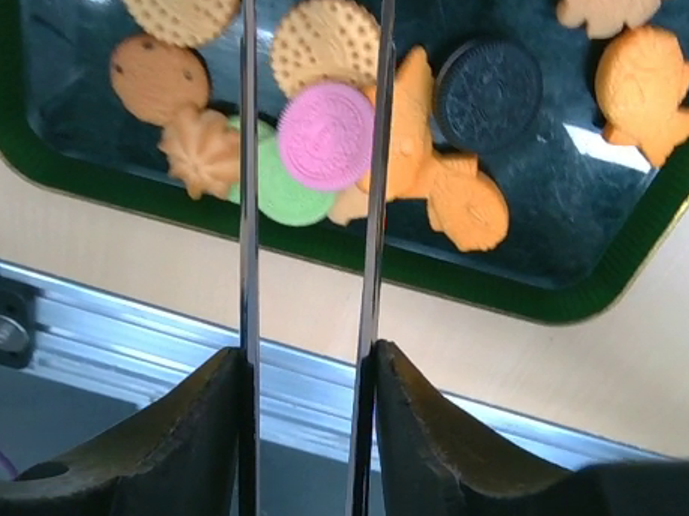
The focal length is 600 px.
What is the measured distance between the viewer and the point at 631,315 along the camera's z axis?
32.7cm

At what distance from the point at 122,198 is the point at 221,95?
0.234ft

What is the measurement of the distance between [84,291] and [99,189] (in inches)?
3.52

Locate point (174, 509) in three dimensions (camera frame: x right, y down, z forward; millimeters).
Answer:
(-23, 34, 78)

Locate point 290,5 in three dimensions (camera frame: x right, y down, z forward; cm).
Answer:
(-2.2, -10.4, 24.7)

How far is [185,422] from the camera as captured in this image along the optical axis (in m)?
0.092

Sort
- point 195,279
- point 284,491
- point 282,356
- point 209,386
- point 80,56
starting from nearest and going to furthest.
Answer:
1. point 209,386
2. point 80,56
3. point 195,279
4. point 282,356
5. point 284,491

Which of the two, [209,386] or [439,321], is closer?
[209,386]

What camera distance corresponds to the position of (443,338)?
0.348m

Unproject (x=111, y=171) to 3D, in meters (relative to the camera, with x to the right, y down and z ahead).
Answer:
(-0.117, -0.043, 0.296)

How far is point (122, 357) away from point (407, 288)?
7.81 inches

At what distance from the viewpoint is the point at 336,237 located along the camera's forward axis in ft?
0.995

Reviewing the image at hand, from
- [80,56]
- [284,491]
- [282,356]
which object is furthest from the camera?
[284,491]

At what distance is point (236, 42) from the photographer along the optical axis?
0.258 metres

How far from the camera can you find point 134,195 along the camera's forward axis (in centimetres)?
29.0

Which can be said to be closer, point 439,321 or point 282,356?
point 439,321

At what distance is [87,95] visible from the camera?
0.276 m

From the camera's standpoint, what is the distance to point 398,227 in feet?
0.994

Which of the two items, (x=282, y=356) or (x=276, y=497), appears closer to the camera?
(x=282, y=356)

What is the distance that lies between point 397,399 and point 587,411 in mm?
312

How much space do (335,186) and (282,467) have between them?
26.2 centimetres

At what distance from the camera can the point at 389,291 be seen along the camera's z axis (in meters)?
0.331

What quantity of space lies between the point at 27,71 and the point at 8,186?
71 mm
